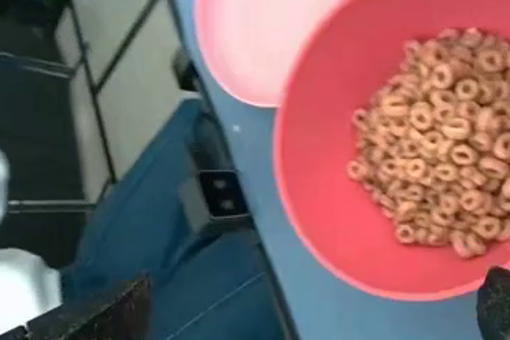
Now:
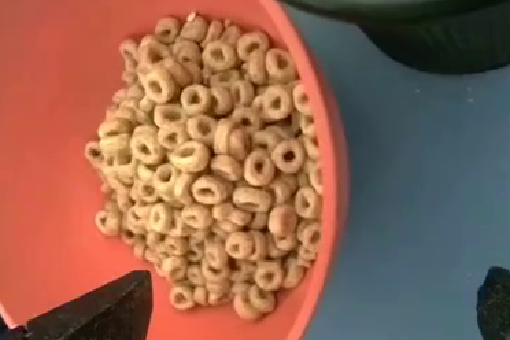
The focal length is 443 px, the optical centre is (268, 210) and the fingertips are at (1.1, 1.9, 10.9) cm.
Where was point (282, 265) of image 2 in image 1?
[500, 222]
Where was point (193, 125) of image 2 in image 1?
[464, 107]
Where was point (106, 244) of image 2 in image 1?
[351, 186]
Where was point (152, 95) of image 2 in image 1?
[436, 81]
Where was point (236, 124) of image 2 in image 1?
[497, 111]
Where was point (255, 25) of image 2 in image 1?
out of view
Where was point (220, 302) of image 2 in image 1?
[435, 243]
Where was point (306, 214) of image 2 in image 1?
out of view
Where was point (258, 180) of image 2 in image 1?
[504, 154]
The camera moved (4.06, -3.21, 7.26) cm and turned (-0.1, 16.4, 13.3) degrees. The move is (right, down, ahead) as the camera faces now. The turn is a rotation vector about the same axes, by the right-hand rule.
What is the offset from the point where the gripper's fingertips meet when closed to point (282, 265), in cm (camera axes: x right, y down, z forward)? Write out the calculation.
Match in image 1: (500, 222)
Lens distortion: small
With the camera's turn undone = (500, 222) rotated by (0.1, -16.4, -13.3) degrees = (354, 185)
Parallax in y = 185 - 265 = -80 px
Pixels from centre = 185 - 210 = -25 px
Depth = (focal length · move down - pixels from centre · move ahead) / parallax = (443 · (-3.21) - (-25) · 7.26) / (-80) = (-1422.03 - (-181.5)) / (-80) = -1240.53 / (-80) = 15.5 cm
Right of the camera = (x - centre x) · depth / focal length = (282 - 268) · 15.5 / 443 = 0.5 cm
Down from the camera = (y - centre y) · depth / focal length = (265 - 210) · 15.5 / 443 = 1.9 cm
Offset = (right, down, depth) - fingertips = (0.5, 1.9, 15.5) - (1.1, 1.9, 10.9) = (-0.6, 0.0, 4.6) cm
Between the fingers? no
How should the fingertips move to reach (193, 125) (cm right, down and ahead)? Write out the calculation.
Match in image 1: (464, 107)
Lens distortion: small
With the camera's turn undone = (464, 107) rotated by (0.1, -16.4, -13.3) degrees = (301, 88)
Parallax in x = 301 - 193 = 108 px
Pixels from centre = 301 - 268 = 33 px
Depth = (focal length · move right - pixels from centre · move ahead) / parallax = (443 · 4.06 - 33 · 7.26) / 108 = (1798.58 - 239.58) / 108 = 1559 / 108 = 14.4 cm
Right of the camera = (x - centre x) · depth / focal length = (193 - 268) · 14.4 / 443 = -2.4 cm
Down from the camera = (y - centre y) · depth / focal length = (125 - 210) · 14.4 / 443 = -2.8 cm
Offset = (right, down, depth) - fingertips = (-2.4, -2.8, 14.4) - (1.1, 1.9, 10.9) = (-3.5, -4.7, 3.5) cm
Between the fingers? no
